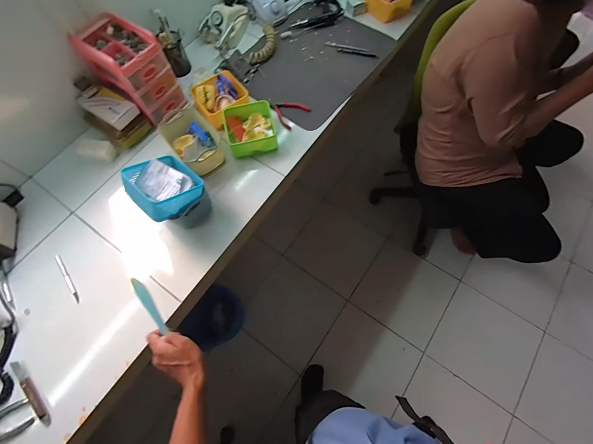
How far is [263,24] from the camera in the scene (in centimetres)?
97.4

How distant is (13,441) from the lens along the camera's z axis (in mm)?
549

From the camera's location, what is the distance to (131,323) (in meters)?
0.90

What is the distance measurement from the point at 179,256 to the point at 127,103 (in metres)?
0.46

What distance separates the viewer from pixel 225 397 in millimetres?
1231

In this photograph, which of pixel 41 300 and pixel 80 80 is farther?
pixel 80 80

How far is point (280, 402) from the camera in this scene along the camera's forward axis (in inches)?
48.84

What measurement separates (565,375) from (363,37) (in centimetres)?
163.3

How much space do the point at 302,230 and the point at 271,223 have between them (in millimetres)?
182

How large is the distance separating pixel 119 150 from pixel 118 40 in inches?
10.81

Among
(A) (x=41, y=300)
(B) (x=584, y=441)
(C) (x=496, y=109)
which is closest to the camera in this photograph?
(A) (x=41, y=300)

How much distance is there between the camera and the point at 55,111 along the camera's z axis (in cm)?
83.3

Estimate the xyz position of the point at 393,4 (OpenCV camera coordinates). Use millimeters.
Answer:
(329, -736, 947)

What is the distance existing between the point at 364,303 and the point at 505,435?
738 mm

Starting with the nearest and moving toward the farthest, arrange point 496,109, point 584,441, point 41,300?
point 41,300
point 496,109
point 584,441

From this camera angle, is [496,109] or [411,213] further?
[411,213]

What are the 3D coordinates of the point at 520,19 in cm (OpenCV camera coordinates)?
(49.8, -45.2, 62.4)

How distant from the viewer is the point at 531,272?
1.39 m

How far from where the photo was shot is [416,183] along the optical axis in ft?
4.29

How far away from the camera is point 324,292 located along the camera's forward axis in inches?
55.63

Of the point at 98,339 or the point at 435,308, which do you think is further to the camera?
the point at 435,308

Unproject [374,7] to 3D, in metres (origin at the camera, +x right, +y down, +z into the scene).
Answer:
(0.271, -0.742, 0.968)

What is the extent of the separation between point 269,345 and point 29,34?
1.37 m
